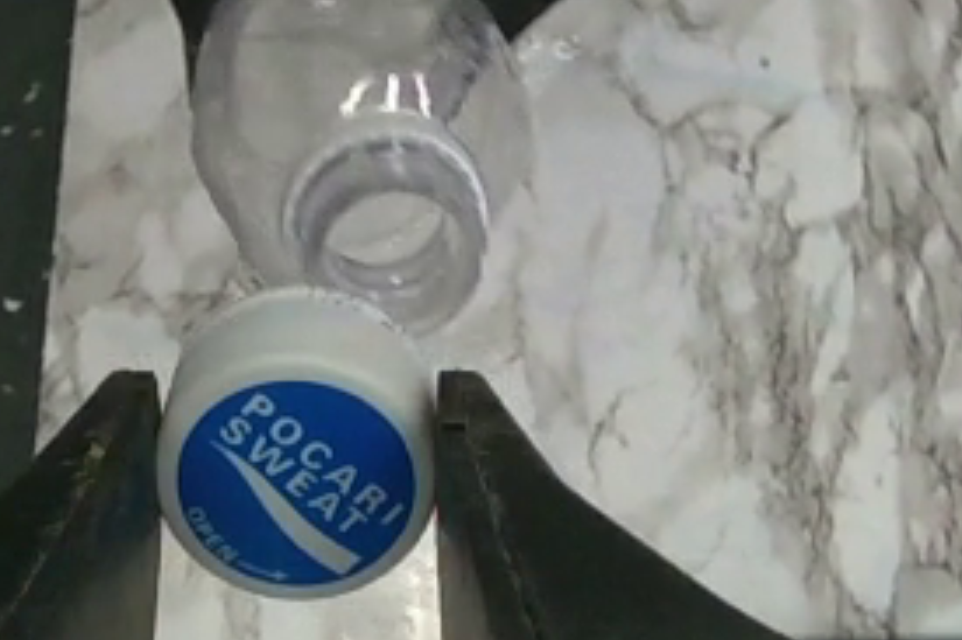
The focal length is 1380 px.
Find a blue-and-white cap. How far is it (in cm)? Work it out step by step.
Position in the image: (299, 421)
Endpoints: (295, 292), (295, 596)
Size in pixels = 596 - 292 = 304 px
Physical size ~ 3.1 cm
Depth = focal length * physical size / size in pixels = 1380 * 3.1 / 304 = 14.1 cm
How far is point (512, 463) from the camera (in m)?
0.112
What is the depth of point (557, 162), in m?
0.472
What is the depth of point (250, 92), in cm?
23.0
